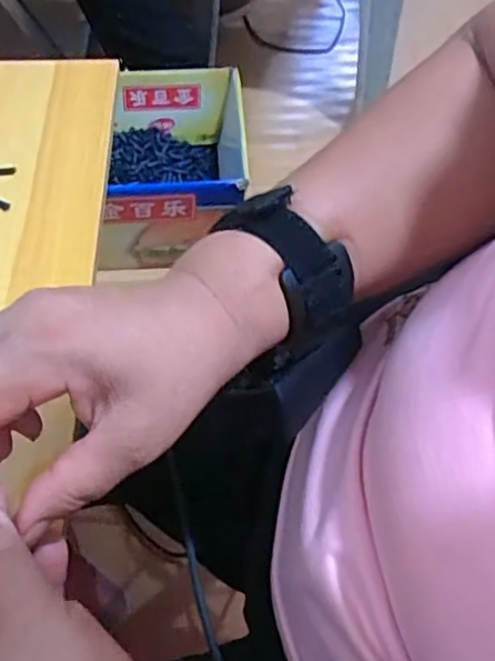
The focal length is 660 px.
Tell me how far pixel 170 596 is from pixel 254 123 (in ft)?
2.828

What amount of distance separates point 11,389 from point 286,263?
0.397ft

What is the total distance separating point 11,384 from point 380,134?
0.635ft

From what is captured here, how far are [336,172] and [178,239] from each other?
710mm

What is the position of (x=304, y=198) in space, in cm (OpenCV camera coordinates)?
(2.2, -5.6, 29.3)

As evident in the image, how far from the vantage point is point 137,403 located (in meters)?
0.235

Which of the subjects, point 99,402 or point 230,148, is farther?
point 230,148

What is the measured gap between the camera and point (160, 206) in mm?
919

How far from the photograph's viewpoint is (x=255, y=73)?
1367 mm

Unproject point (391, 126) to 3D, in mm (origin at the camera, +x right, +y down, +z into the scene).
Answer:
(59, -89, 308)

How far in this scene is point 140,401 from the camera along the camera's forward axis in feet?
0.771

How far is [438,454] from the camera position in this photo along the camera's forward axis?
24.0cm

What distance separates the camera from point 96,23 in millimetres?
1142

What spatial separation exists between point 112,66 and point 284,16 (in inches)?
41.11

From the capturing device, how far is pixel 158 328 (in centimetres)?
24.3

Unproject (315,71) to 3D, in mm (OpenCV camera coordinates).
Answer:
(125, -524, 1414)

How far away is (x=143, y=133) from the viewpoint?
3.585 ft

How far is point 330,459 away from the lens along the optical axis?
1.017 feet

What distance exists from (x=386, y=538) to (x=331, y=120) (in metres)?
1.144
